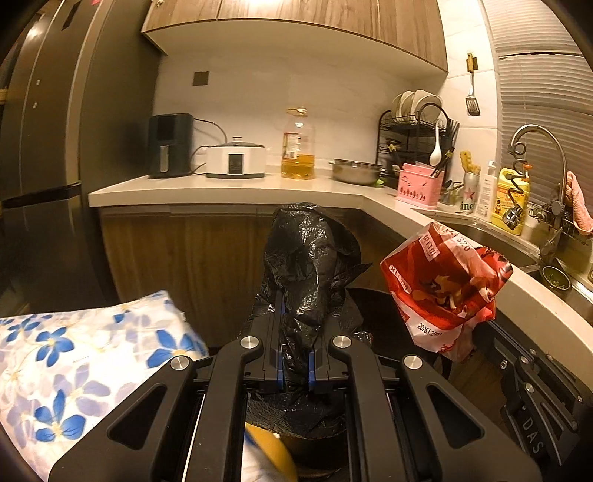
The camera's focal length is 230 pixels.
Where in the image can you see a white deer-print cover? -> I can't spot any white deer-print cover.
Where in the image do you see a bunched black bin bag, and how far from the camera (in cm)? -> (310, 260), 9.9 centimetres
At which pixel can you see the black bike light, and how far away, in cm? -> This photo doesn't show any black bike light.
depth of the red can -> This image doesn't seem to have a red can in it.
